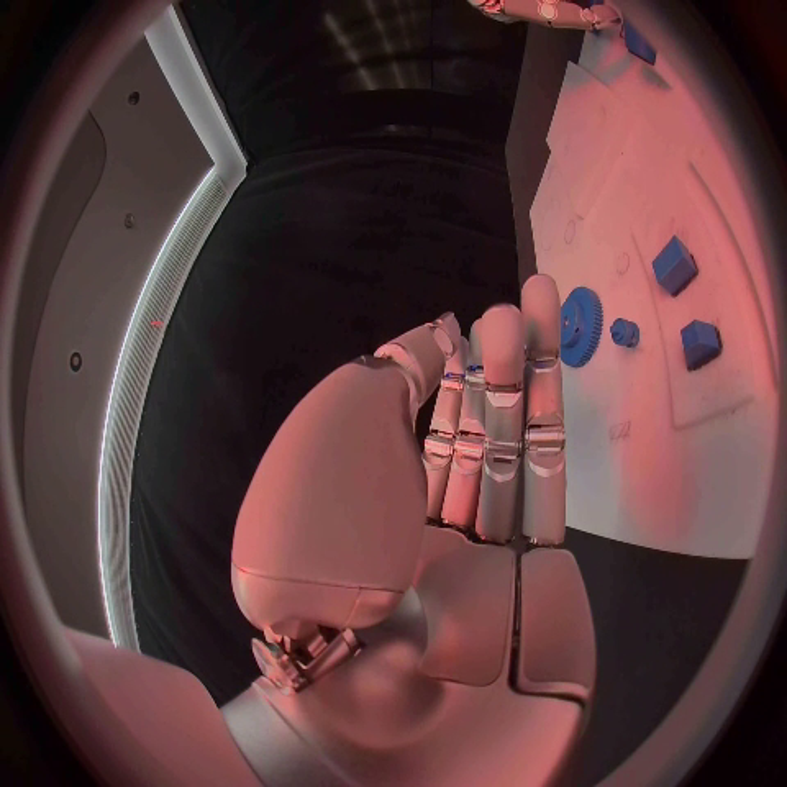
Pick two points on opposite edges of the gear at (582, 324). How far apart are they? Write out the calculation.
Real size ≈ 5.6 cm
Edges: (582, 287), (582, 366)
Apparent size = 366 - 287 = 79 px
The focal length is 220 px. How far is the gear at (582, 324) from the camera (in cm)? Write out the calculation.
Depth = focal length · real size / apparent size = 220 · 5.6 / 79 = 15.6 cm
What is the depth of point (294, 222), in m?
0.779
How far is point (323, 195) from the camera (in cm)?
79.1
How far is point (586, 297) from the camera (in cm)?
14.2
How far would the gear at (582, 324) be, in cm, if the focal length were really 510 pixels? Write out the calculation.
Depth = focal length · real size / apparent size = 510 · 5.6 / 79 = 36.2 cm
